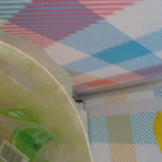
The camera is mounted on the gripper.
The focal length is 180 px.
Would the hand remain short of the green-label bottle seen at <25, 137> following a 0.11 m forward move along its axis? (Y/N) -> N
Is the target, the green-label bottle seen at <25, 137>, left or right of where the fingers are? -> Going by the photo, left.
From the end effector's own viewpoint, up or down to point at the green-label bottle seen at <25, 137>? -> Direction: down.
